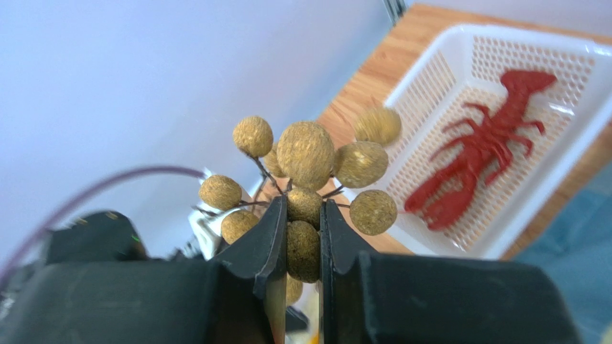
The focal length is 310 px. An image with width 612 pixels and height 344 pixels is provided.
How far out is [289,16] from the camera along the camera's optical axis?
63.3cm

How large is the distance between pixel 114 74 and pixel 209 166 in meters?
0.27

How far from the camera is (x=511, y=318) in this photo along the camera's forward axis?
34mm

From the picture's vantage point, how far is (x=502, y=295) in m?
0.04

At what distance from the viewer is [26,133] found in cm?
48.7

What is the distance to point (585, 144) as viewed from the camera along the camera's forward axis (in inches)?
14.16

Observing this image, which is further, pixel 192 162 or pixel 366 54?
pixel 366 54

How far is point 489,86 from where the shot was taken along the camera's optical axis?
0.54 meters

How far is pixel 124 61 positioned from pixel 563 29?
747 mm

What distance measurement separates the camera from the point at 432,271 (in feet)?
0.12

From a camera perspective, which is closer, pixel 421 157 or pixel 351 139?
pixel 421 157

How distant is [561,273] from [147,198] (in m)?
0.70

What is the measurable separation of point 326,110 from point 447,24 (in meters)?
0.32

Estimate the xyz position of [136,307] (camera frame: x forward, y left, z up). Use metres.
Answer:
(0.035, 0.019, -0.016)

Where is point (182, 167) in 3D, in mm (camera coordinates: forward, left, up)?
(678, 263, 8)

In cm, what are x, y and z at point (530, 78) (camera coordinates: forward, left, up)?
(46.1, -34.5, 14.0)

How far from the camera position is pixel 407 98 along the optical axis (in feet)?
1.75

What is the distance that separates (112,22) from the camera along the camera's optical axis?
475 mm

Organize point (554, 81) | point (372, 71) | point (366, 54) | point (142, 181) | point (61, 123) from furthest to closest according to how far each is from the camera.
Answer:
1. point (366, 54)
2. point (372, 71)
3. point (142, 181)
4. point (61, 123)
5. point (554, 81)

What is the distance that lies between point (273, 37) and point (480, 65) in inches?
15.54

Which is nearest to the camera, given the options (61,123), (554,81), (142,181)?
(554,81)

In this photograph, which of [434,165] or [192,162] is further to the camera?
[192,162]

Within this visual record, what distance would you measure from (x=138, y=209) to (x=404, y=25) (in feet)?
2.43
